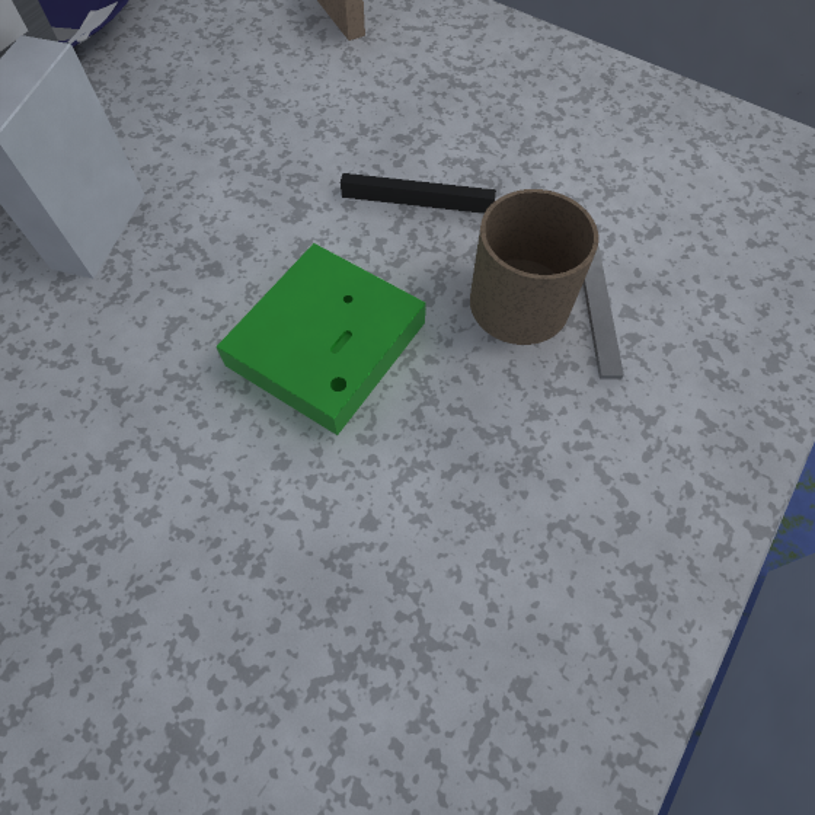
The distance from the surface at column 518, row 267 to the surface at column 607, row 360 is 8.1 centimetres.
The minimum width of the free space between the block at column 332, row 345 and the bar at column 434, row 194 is 6.0 centimetres.
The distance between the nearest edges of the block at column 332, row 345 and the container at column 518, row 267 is 3.0 centimetres.
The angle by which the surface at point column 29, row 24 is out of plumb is 0°.
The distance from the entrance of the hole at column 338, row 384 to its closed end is 0.9 centimetres.
